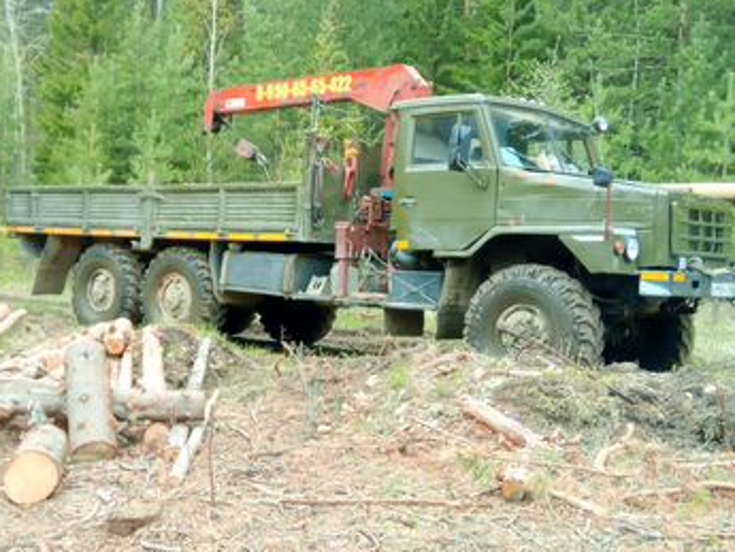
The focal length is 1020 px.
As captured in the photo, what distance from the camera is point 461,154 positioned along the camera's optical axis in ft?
31.1

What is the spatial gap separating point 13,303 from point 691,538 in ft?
43.1

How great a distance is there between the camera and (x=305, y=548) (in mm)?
4806

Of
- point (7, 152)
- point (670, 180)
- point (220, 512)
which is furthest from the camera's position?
point (7, 152)

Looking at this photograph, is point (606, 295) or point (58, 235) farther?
point (58, 235)

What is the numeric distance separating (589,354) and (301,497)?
140 inches

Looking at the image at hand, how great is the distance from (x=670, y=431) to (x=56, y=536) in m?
3.96

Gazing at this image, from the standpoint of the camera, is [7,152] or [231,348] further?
[7,152]

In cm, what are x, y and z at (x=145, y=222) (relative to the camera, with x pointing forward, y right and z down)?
(1229, -271, -65)

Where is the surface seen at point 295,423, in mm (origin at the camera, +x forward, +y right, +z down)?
(7109, -510, 1025)

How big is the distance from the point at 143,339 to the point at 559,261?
3774 mm

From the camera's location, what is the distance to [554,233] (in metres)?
9.00

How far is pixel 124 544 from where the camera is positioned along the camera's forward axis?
4.85 meters

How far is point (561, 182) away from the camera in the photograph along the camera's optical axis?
913 cm

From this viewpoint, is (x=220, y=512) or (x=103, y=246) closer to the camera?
(x=220, y=512)

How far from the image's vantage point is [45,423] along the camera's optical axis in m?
6.37

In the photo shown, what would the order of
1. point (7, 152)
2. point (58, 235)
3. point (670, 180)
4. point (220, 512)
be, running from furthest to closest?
point (7, 152)
point (670, 180)
point (58, 235)
point (220, 512)

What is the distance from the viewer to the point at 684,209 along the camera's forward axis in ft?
29.2

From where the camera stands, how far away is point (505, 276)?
892 centimetres

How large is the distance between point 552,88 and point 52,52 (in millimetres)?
19705

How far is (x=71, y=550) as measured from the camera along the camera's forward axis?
4.76 metres

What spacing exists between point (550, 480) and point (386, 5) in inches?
838

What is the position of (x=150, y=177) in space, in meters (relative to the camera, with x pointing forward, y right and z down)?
(20.89, -4.53, -2.04)
